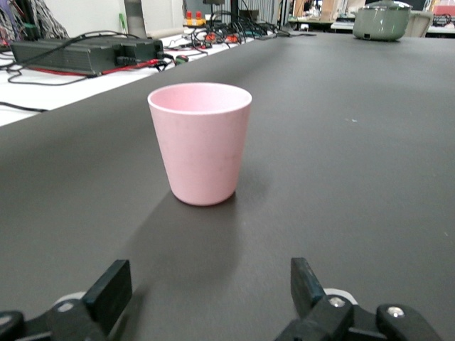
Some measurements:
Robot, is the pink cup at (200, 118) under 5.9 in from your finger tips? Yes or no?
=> yes
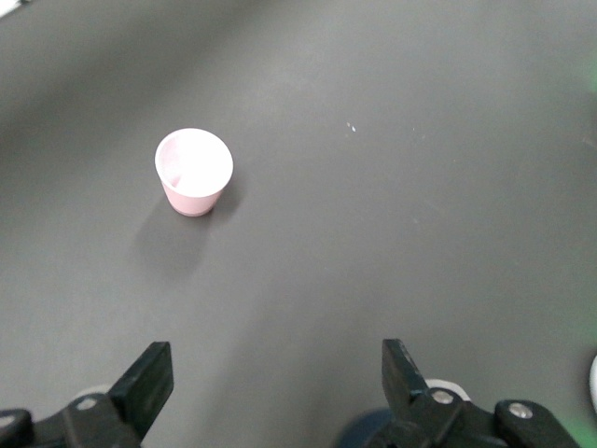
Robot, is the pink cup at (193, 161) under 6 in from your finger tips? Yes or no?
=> no
